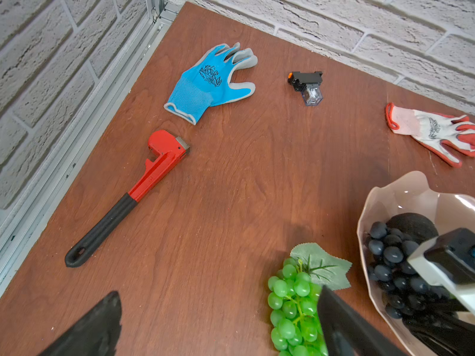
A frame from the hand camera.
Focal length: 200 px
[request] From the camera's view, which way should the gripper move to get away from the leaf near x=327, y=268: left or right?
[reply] Left.
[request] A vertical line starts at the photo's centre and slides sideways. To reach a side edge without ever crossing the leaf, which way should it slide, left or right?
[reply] Left.
